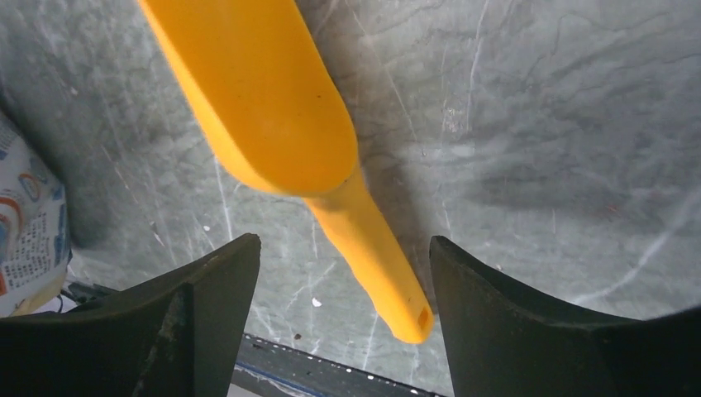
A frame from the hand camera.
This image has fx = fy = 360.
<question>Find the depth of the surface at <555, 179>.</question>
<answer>Around 14.2 centimeters.</answer>
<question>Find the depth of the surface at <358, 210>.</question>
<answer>Around 16.1 centimeters.</answer>
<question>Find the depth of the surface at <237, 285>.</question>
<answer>Around 12.4 centimeters.</answer>
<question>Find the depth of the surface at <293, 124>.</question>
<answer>Around 13.8 centimeters.</answer>
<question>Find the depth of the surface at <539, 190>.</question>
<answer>Around 14.7 centimeters.</answer>
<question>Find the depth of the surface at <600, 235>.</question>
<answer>Around 14.5 centimeters.</answer>
